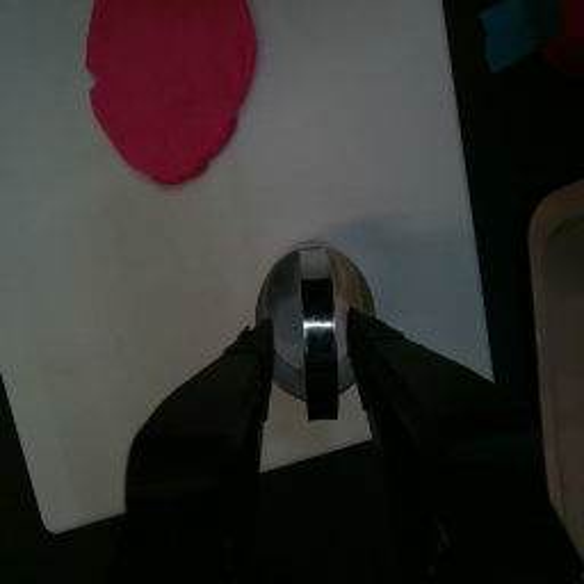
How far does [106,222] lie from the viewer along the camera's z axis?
19.8 centimetres

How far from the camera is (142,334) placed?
8.07 inches

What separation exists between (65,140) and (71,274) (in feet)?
0.182

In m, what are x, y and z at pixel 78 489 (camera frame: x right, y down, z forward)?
(-0.128, 0.089, 0.213)

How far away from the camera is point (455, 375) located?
0.090m

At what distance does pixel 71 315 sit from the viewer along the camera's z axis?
0.203 metres

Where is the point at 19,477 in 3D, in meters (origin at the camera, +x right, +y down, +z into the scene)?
(-0.164, 0.084, 0.213)

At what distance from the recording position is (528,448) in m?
0.071

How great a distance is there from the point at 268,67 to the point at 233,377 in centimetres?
14.2

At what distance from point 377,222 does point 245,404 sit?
0.430 feet

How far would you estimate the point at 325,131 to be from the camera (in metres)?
0.192

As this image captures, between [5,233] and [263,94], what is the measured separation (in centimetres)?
15.6

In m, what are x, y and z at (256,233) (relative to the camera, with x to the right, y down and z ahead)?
(-0.020, -0.024, 0.200)

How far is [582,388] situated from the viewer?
0.211 meters

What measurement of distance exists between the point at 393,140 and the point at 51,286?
0.200m

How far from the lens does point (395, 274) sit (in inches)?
7.83

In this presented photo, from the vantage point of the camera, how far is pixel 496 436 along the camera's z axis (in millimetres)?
71

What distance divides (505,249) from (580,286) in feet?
0.162
